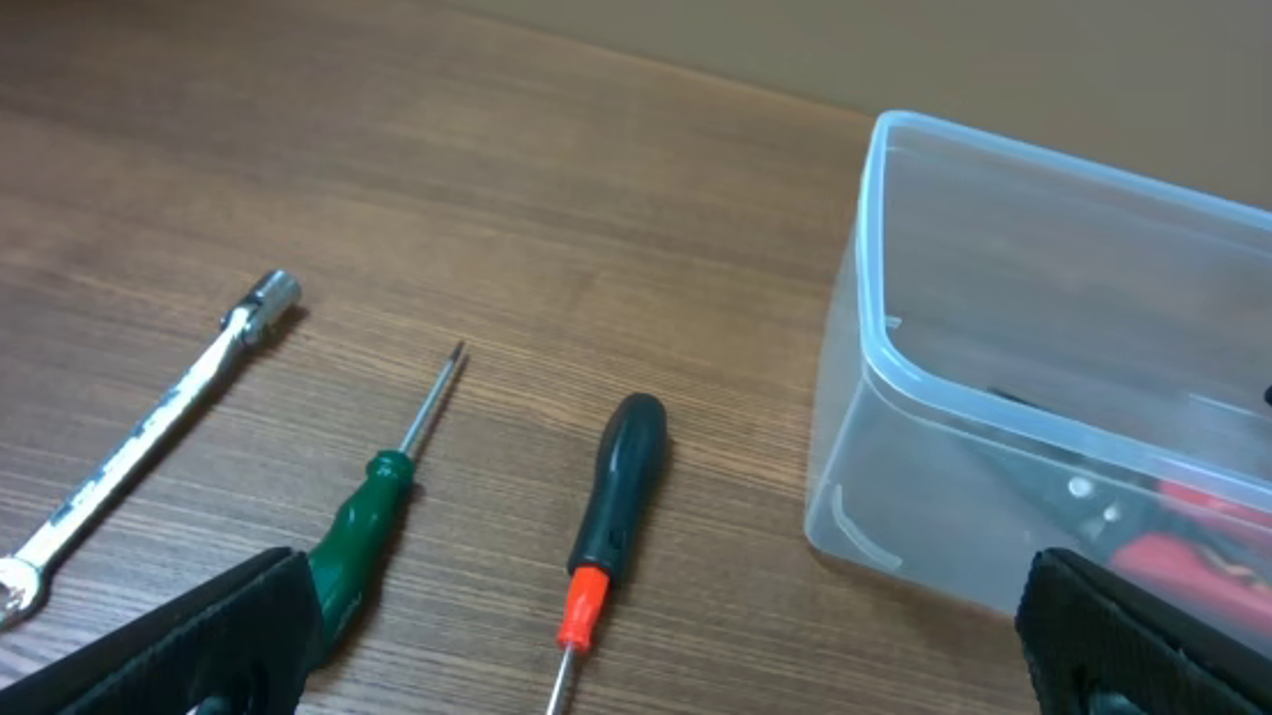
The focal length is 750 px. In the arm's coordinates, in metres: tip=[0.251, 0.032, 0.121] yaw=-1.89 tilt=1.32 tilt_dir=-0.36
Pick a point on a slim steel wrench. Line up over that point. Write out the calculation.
Slim steel wrench: pixel (17, 573)
Where the gripper would land: below the picture
Error right in the picture ≈ -0.160 m
Error up in the picture ≈ 0.058 m
Picture right, in the arm's axes = (cos(yaw), sin(yaw)) = (cos(-1.89), sin(-1.89)) = (-0.314, -0.949)
Picture up, in the arm's axes = (-sin(yaw), cos(yaw)) = (0.949, -0.314)
Move = error right * picture right + error up * picture up = -0.160 * (-0.314, -0.949) + 0.058 * (0.949, -0.314) = (0.105, 0.134) m
Target = tip + move = (0.251, 0.032) + (0.105, 0.134) = (0.356, 0.166) m
Distance to move = sqrt(0.105^2 + 0.134^2) = 0.170 m
Lined up before moving (within 0.02 m)? 0.170 >= 0.02, so no
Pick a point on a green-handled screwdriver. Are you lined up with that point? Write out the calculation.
Green-handled screwdriver: pixel (348, 550)
Where the gripper would land: below the picture
Error right in the picture ≈ -0.074 m
Error up in the picture ≈ 0.071 m
Picture right, in the arm's axes = (cos(yaw), sin(yaw)) = (cos(-1.89), sin(-1.89)) = (-0.314, -0.949)
Picture up, in the arm's axes = (-sin(yaw), cos(yaw)) = (0.949, -0.314)
Move = error right * picture right + error up * picture up = -0.074 * (-0.314, -0.949) + 0.071 * (0.949, -0.314) = (0.091, 0.048) m
Target = tip + move = (0.251, 0.032) + (0.091, 0.048) = (0.342, 0.080) m
Distance to move = sqrt(0.091^2 + 0.048^2) = 0.103 m
Lined up (within 0.02 m)? 0.103 >= 0.02, so no
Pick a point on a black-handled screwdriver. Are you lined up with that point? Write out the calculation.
Black-handled screwdriver: pixel (636, 435)
Where the gripper would land: below the picture
Error right in the picture ≈ 0.009 m
Error up in the picture ≈ 0.127 m
Picture right, in the arm's axes = (cos(yaw), sin(yaw)) = (cos(-1.89), sin(-1.89)) = (-0.314, -0.949)
Picture up, in the arm's axes = (-sin(yaw), cos(yaw)) = (0.949, -0.314)
Move = error right * picture right + error up * picture up = 0.009 * (-0.314, -0.949) + 0.127 * (0.949, -0.314) = (0.118, -0.048) m
Target = tip + move = (0.251, 0.032) + (0.118, -0.048) = (0.369, -0.016) m
Distance to move = sqrt(0.118^2 + (-0.048)^2) = 0.127 m
Lined up (within 0.02 m)? 0.127 >= 0.02, so no
